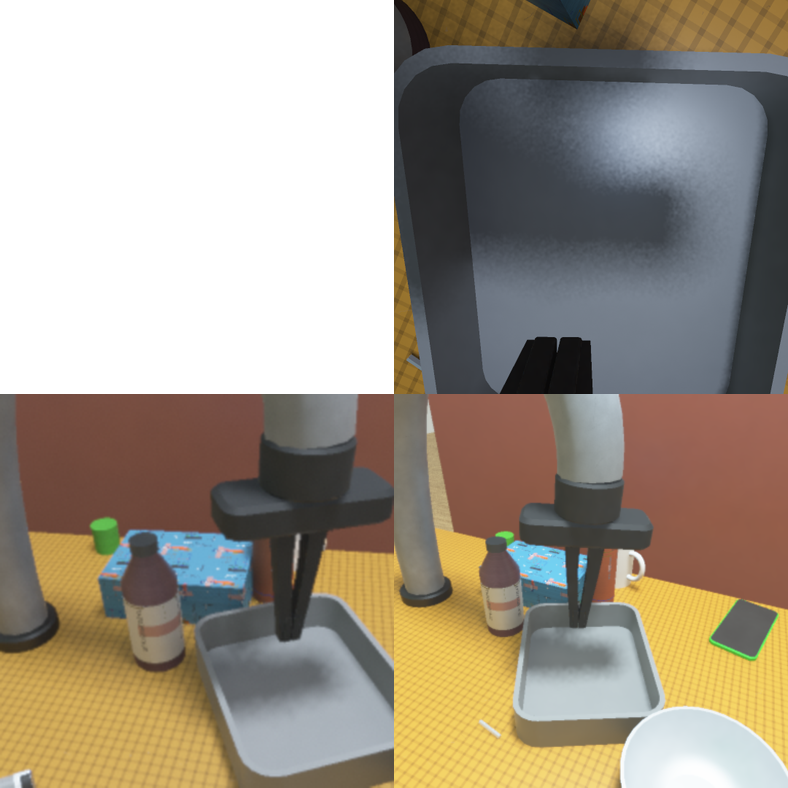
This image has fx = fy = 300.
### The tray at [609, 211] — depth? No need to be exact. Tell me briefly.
Depth: 175 mm.

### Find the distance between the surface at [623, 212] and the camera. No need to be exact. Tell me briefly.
About 174 mm.

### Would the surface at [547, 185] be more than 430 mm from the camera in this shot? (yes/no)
no

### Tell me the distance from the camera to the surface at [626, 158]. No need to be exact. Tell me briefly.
About 166 mm from the camera.

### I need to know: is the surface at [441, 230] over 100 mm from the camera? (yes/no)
yes

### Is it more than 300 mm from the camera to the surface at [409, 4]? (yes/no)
no

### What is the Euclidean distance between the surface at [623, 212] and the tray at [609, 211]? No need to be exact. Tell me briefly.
My estimate is 8 mm.

